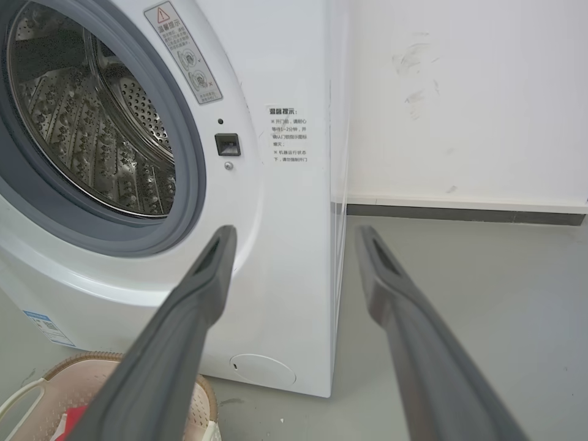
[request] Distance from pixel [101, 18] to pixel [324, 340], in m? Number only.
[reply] 0.43
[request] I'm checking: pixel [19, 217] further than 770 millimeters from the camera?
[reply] No.
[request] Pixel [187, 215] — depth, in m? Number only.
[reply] 0.35
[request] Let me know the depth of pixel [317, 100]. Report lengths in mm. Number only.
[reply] 233
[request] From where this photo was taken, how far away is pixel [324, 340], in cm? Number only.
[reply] 42
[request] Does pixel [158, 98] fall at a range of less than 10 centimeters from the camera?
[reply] No.
